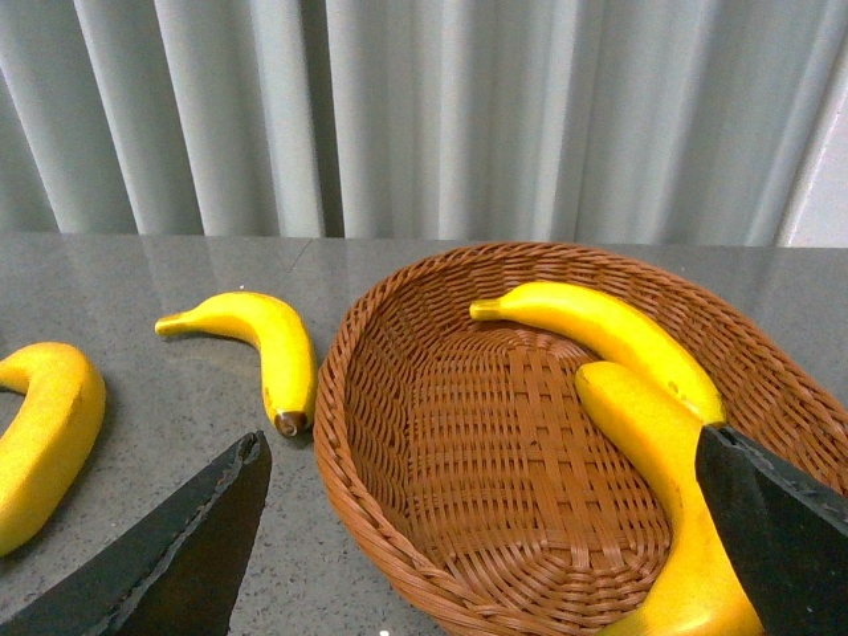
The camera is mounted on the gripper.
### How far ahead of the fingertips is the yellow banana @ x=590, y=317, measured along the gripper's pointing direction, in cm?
The yellow banana @ x=590, y=317 is 25.6 centimetres ahead.

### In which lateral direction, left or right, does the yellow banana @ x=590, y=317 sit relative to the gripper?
The answer is right.

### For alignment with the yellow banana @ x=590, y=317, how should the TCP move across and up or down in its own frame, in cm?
Move the gripper 11.0 centimetres right and 11.6 centimetres down.

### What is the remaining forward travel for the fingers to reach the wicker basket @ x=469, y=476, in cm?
Around 13.3 centimetres forward.

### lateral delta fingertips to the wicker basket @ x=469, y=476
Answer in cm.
1.6 centimetres right, approximately.

